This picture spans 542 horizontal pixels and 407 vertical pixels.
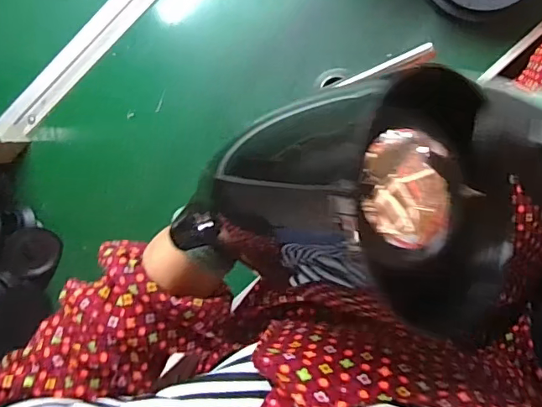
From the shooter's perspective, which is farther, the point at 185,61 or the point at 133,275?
the point at 185,61

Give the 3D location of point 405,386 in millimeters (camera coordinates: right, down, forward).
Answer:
(77, 102, 294)

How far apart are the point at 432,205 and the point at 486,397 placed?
12.7 cm

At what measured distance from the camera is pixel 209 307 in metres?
0.394

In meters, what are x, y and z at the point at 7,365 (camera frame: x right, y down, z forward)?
(-0.205, 0.122, 0.396)

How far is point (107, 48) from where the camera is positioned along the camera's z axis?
22.57 inches

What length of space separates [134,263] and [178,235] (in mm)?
61

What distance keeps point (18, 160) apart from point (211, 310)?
0.376 metres

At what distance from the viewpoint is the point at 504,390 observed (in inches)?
15.98

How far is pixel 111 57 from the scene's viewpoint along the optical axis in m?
0.574

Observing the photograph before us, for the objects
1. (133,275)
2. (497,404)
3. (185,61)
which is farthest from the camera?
(185,61)

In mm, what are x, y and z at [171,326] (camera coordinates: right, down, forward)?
(-78, 92, 391)

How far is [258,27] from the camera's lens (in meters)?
0.533

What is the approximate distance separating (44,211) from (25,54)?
0.692 feet

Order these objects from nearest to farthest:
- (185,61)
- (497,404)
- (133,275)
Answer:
(497,404) → (133,275) → (185,61)

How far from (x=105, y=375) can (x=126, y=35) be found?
1.263 ft

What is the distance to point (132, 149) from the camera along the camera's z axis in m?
0.580

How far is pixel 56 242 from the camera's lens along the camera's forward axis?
61.2 centimetres

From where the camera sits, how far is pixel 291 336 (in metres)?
0.338

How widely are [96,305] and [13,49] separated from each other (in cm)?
42.2

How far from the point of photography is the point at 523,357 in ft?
1.479

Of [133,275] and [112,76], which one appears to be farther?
[112,76]
